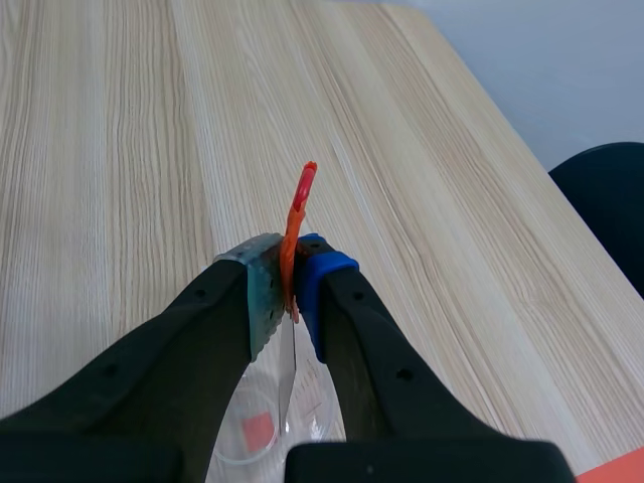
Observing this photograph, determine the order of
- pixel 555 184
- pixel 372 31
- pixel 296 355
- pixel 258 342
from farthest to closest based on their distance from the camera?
1. pixel 372 31
2. pixel 555 184
3. pixel 296 355
4. pixel 258 342

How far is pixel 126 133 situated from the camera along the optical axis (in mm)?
380

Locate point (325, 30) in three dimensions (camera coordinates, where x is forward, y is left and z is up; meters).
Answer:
(0.550, 0.003, 0.294)

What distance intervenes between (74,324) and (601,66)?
2.561ft

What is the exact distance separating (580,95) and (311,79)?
48.4 cm

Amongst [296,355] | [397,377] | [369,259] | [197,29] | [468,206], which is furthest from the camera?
[197,29]

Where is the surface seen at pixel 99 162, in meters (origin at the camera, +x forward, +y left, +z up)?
(0.355, 0.208, 0.070)

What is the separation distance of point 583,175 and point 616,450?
29.2cm

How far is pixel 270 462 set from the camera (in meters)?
0.252

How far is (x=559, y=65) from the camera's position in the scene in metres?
0.636

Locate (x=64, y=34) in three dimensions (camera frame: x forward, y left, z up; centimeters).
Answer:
(44.1, 29.9, 23.3)

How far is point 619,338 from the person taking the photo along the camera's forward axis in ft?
1.174

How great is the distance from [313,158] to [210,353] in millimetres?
342

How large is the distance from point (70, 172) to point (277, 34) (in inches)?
12.59

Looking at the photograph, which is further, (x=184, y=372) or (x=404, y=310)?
(x=404, y=310)

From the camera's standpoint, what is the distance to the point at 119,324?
282 mm

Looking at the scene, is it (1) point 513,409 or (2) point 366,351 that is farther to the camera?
(1) point 513,409

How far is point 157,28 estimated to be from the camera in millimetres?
478

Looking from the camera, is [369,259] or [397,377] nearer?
[397,377]

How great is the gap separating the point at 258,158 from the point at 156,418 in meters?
0.349

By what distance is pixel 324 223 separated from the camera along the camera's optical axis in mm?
367

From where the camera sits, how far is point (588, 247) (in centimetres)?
41.5

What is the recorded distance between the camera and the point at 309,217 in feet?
1.203
